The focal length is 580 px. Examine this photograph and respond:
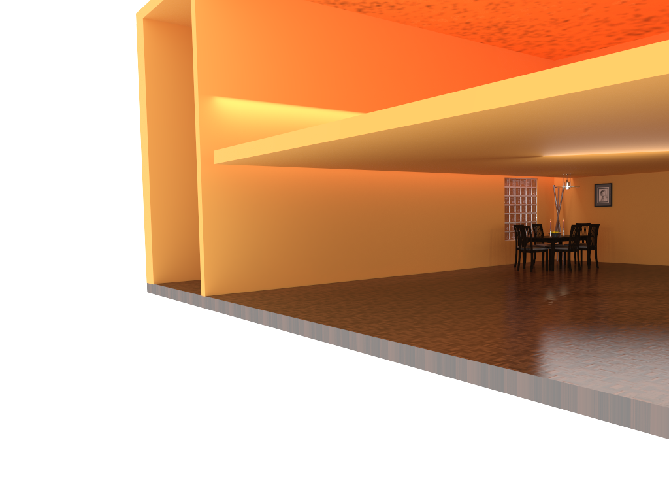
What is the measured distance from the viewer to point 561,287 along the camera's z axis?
788cm

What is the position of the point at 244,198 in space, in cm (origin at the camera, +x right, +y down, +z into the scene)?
(-124, -73, 801)

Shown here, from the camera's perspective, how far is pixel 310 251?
870 centimetres

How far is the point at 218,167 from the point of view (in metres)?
7.77

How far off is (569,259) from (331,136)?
630cm

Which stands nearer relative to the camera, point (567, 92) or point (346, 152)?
point (567, 92)

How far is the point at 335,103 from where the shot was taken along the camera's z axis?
887 centimetres

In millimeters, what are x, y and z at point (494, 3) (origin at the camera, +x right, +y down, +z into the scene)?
(2431, -3748, 8781)

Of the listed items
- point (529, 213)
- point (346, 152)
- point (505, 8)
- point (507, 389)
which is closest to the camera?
point (507, 389)

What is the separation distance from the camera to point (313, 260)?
8.74 m

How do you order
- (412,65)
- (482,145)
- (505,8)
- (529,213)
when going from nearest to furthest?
(482,145) < (505,8) < (412,65) < (529,213)

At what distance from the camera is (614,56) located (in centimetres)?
315

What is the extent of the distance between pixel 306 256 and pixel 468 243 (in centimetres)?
362

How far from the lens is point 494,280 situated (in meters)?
8.80

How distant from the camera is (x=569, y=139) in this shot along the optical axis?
5542 millimetres

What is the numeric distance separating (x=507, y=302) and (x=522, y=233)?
12.6ft

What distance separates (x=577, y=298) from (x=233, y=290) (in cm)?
440

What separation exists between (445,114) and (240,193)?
4.37 metres

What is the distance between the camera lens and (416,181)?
9.95m

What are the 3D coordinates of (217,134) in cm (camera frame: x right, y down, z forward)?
(-157, -155, 774)

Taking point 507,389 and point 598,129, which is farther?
point 598,129

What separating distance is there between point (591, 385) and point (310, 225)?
18.7 feet
